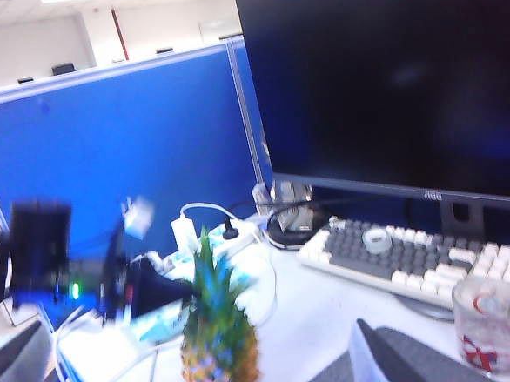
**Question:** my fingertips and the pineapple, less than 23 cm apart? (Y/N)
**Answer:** N.

